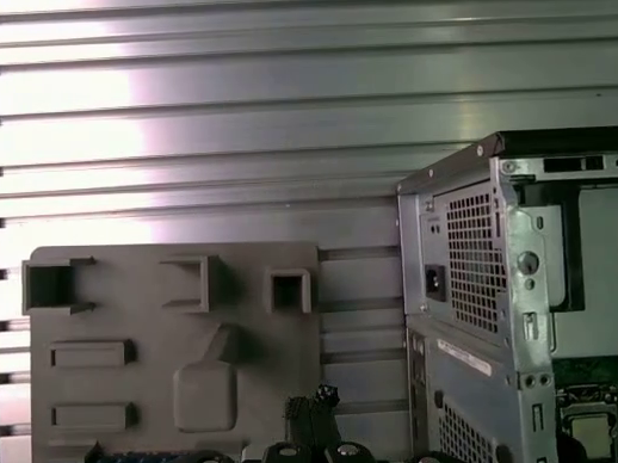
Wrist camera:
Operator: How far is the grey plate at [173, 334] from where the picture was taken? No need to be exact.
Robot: 14 in or so.
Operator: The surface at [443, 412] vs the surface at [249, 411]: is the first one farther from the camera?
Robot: no
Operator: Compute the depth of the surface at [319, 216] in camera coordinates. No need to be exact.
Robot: Depth: 14 in.
